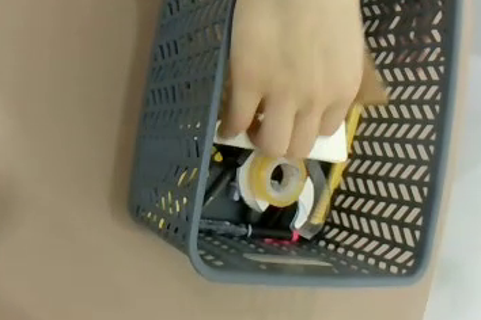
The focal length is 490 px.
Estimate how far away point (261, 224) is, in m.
0.395
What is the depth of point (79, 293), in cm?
38.0
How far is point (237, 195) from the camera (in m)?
0.384
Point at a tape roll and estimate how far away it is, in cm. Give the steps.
Position in the image: (269, 181)
Edges: (238, 179), (301, 189)
Size in the image = √((301 − 238)² + (189 − 179)²) = 64 px
Real size ≈ 5.1 cm
Distance = focal length × real size ÷ size in the image = 490 × 5.1 ÷ 64 = 39.0 cm
